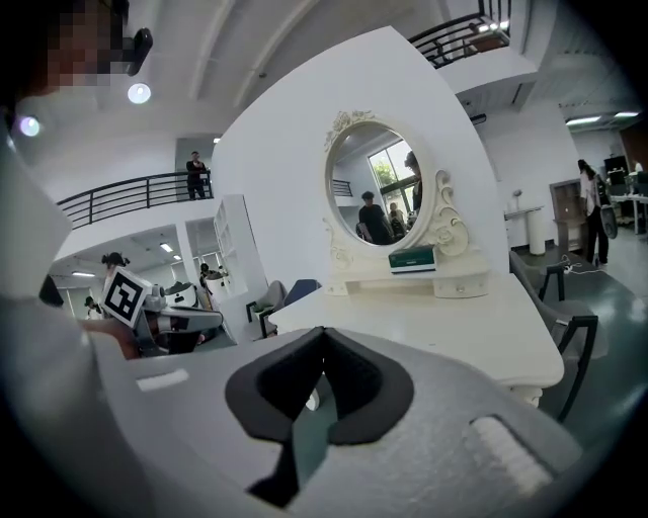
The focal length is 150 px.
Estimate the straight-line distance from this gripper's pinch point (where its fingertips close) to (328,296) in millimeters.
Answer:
701

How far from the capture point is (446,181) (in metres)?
0.42

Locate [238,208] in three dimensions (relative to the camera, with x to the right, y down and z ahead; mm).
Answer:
(-1013, -543, 1600)

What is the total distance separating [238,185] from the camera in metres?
1.69

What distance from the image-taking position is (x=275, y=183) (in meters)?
1.10

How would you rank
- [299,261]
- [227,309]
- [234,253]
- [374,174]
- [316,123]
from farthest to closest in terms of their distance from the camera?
[234,253], [227,309], [299,261], [316,123], [374,174]

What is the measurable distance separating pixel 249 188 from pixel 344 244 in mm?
1333

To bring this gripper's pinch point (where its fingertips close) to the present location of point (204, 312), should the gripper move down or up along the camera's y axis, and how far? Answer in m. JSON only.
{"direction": "down", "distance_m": 0.037}

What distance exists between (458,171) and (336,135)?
1.783 ft

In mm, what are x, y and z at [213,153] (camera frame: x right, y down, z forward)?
(-2429, -2214, 2496)

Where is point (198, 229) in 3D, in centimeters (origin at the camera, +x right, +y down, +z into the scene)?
(-299.3, -62.6, 298.9)

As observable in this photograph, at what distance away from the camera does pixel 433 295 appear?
0.46 meters

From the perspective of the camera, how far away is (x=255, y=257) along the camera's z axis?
1.68 m

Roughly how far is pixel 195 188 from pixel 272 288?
322.9 centimetres

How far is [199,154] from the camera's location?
2.87 metres

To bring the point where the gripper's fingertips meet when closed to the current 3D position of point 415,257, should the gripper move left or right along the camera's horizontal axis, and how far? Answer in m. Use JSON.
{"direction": "right", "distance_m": 0.310}

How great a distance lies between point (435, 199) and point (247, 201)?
5.781 ft

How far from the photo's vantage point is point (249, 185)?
1.47 metres

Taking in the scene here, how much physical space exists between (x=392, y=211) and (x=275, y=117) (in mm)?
1159

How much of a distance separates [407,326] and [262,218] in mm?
1442

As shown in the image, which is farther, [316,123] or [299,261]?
[299,261]

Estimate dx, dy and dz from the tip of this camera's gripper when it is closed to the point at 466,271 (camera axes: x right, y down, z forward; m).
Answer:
(0.420, -0.006, 0.250)

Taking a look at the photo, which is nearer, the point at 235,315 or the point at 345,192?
the point at 345,192

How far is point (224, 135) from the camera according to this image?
1.86 meters

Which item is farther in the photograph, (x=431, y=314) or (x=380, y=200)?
(x=380, y=200)

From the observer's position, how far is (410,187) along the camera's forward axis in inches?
20.46

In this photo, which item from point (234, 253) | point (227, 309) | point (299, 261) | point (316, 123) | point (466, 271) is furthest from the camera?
point (234, 253)
